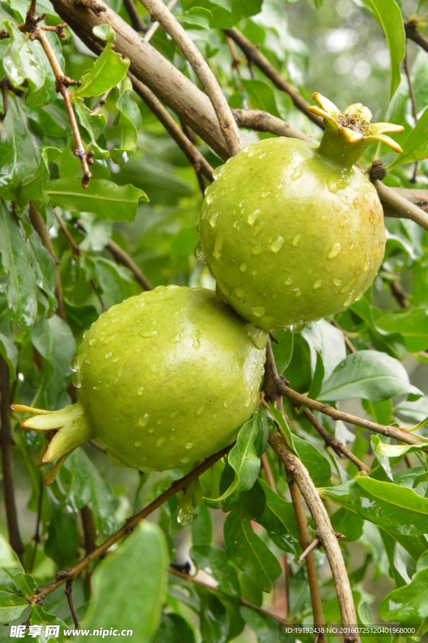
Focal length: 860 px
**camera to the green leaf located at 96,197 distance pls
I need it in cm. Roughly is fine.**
About 39 centimetres.

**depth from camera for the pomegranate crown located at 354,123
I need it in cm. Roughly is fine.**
33 centimetres.

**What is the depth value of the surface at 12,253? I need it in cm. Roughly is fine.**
Depth: 38 centimetres.

